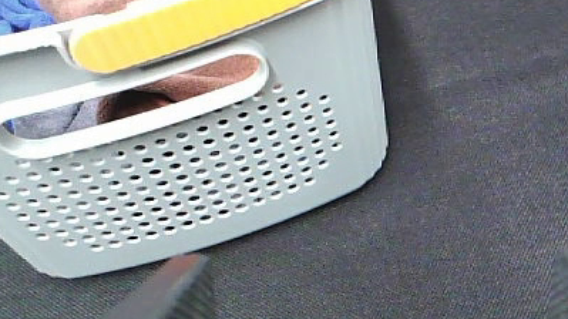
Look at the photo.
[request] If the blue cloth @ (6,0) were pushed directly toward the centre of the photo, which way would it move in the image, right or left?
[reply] right
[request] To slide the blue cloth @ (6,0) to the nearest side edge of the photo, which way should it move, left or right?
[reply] left
